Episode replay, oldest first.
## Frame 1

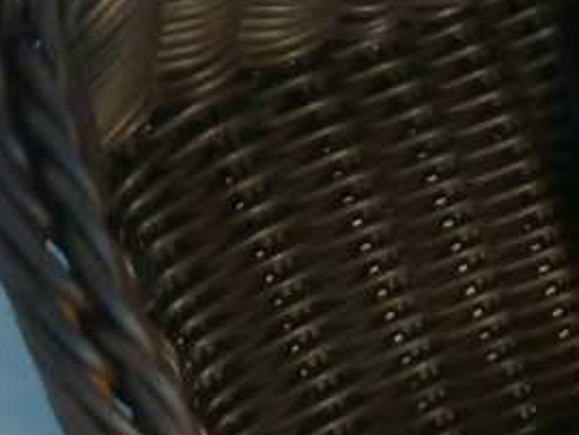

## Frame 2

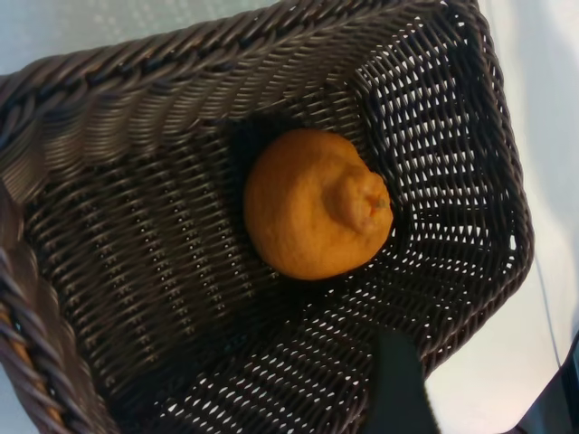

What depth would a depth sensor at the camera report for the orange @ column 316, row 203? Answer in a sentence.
That's 18.3 centimeters.
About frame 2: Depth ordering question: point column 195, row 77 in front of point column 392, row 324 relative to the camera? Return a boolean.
true
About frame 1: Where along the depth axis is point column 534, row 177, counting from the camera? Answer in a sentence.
I'd estimate 19.1 centimeters.
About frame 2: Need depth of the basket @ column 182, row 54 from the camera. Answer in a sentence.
It's about 13.1 centimeters away.
